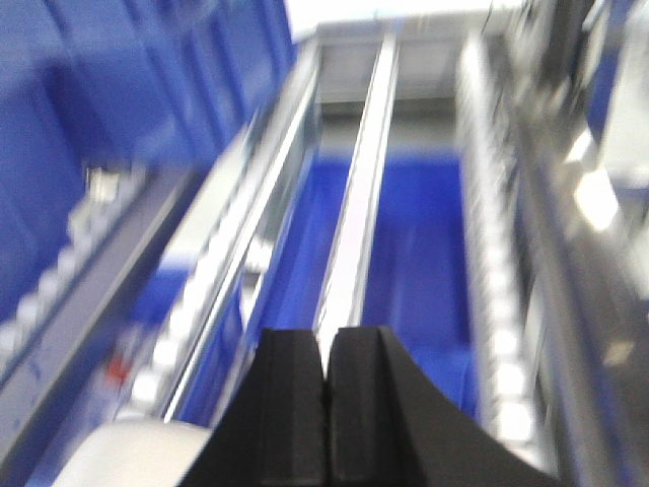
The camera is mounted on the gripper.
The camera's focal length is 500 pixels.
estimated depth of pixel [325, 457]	3.0 inches
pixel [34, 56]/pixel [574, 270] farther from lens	pixel [34, 56]
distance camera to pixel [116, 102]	23.3 inches
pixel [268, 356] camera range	3.9 inches
